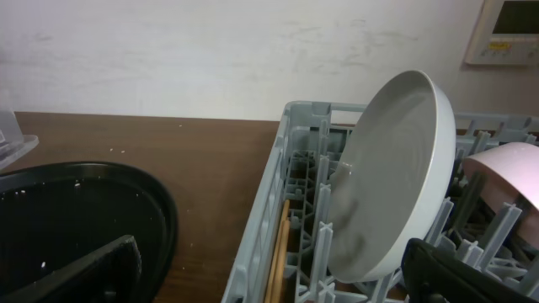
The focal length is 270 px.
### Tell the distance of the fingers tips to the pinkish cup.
0.272 m.

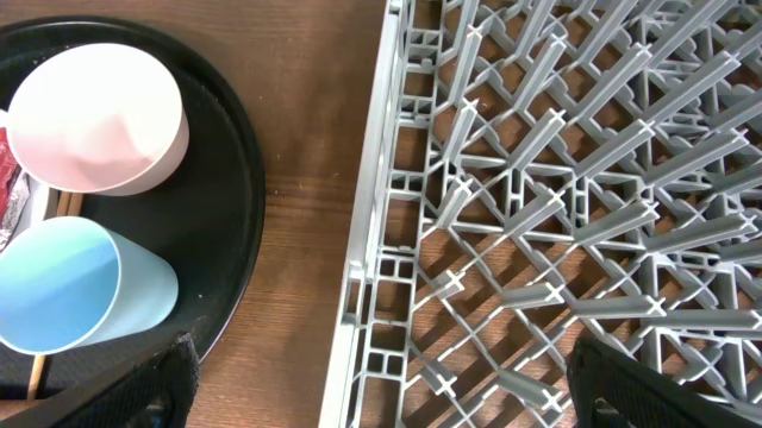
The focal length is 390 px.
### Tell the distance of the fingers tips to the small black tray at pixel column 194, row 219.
0.267 m.

